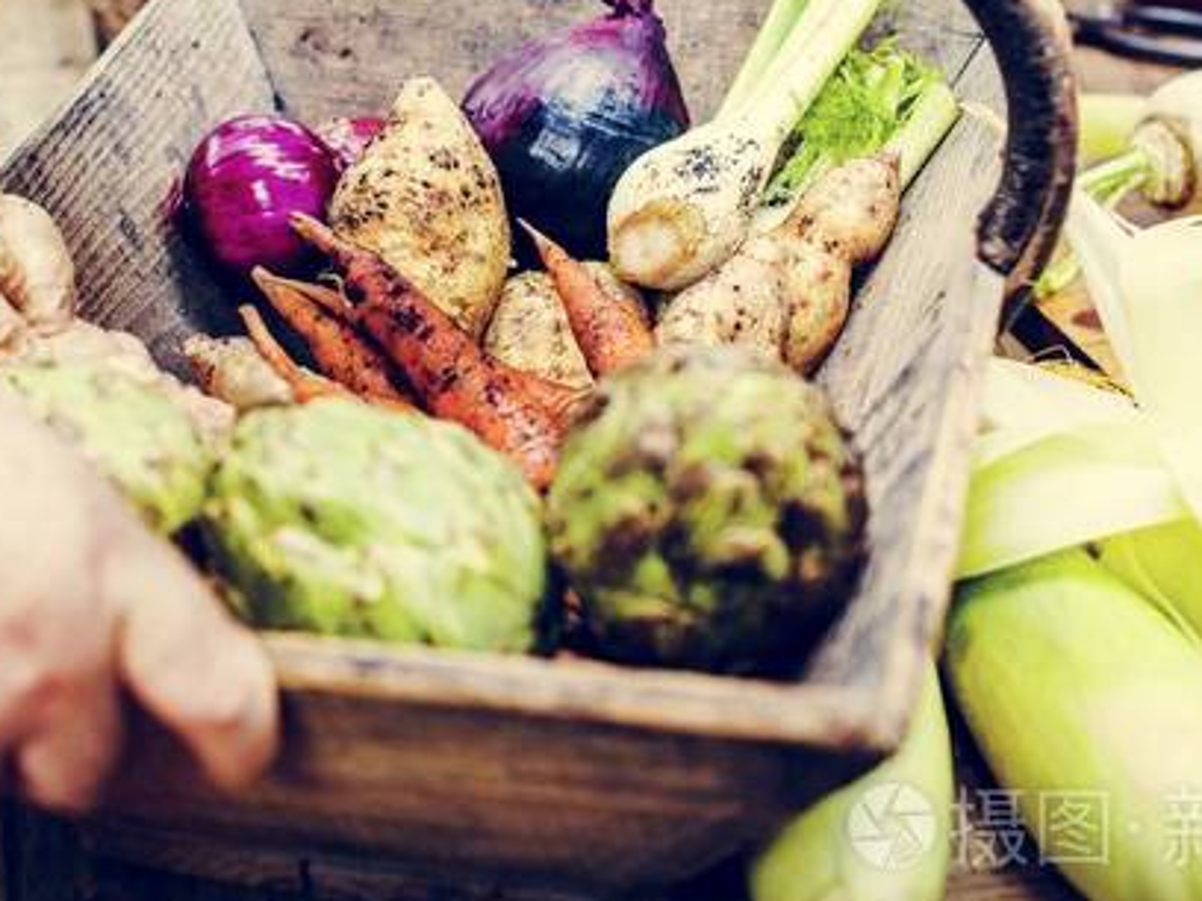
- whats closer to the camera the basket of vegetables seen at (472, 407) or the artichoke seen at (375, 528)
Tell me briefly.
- the artichoke
